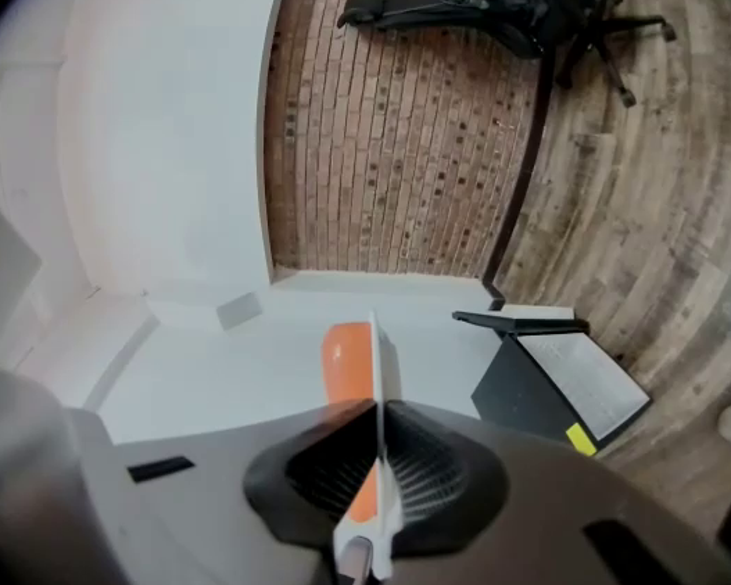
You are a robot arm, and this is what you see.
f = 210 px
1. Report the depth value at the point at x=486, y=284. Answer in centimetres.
Close to 124.3 centimetres.
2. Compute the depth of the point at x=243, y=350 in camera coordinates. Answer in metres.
Roughly 0.888 metres from the viewpoint.
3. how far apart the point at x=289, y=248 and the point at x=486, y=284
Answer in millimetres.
Estimated: 1225 millimetres.
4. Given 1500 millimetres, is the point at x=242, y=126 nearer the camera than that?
Yes
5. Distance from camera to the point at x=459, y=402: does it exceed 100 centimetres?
No
